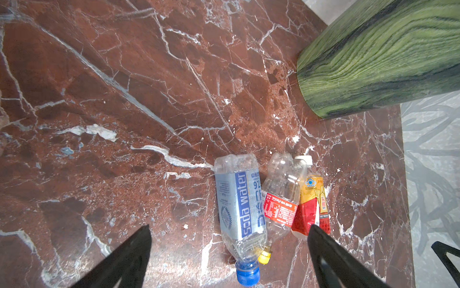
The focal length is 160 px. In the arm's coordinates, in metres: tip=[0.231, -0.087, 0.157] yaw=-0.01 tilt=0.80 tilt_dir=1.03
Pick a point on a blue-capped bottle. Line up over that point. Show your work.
Blue-capped bottle: pixel (241, 218)
Spot straight below the gripper: (177, 203)
Error right in the picture ≈ 0.069 m
Error up in the picture ≈ -0.015 m
Picture right, in the arm's axes = (cos(yaw), sin(yaw)) = (cos(-0.01), sin(-0.01)) = (1.000, -0.010)
Picture up, in the arm's axes = (-sin(yaw), cos(yaw)) = (0.010, 1.000)
Move = error right * picture right + error up * picture up = 0.069 * (1.000, -0.010) + (-0.015) * (0.010, 1.000) = (0.069, -0.016) m
Target = tip + move = (0.231, -0.087) + (0.069, -0.016) = (0.300, -0.103) m
Distance to move = sqrt(0.069^2 + (-0.016)^2) = 0.071 m
Lined up before moving (within 0.02 m)? 0.071 >= 0.02, so no
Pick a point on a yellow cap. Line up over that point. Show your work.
Yellow cap: pixel (264, 258)
Spot straight below the gripper: (177, 203)
Error right in the picture ≈ 0.126 m
Error up in the picture ≈ -0.079 m
Picture right, in the arm's axes = (cos(yaw), sin(yaw)) = (cos(-0.01), sin(-0.01)) = (1.000, -0.010)
Picture up, in the arm's axes = (-sin(yaw), cos(yaw)) = (0.010, 1.000)
Move = error right * picture right + error up * picture up = 0.126 * (1.000, -0.010) + (-0.079) * (0.010, 1.000) = (0.125, -0.080) m
Target = tip + move = (0.231, -0.087) + (0.125, -0.080) = (0.356, -0.167) m
Distance to move = sqrt(0.125^2 + (-0.080)^2) = 0.148 m
Lined up before moving (within 0.02 m)? 0.148 >= 0.02, so no
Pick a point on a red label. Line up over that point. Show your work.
Red label: pixel (280, 209)
Spot straight below the gripper: (177, 203)
Error right in the picture ≈ 0.136 m
Error up in the picture ≈ -0.011 m
Picture right, in the arm's axes = (cos(yaw), sin(yaw)) = (cos(-0.01), sin(-0.01)) = (1.000, -0.010)
Picture up, in the arm's axes = (-sin(yaw), cos(yaw)) = (0.010, 1.000)
Move = error right * picture right + error up * picture up = 0.136 * (1.000, -0.010) + (-0.011) * (0.010, 1.000) = (0.136, -0.012) m
Target = tip + move = (0.231, -0.087) + (0.136, -0.012) = (0.367, -0.099) m
Distance to move = sqrt(0.136^2 + (-0.012)^2) = 0.137 m
Lined up before moving (within 0.02 m)? 0.137 >= 0.02, so no
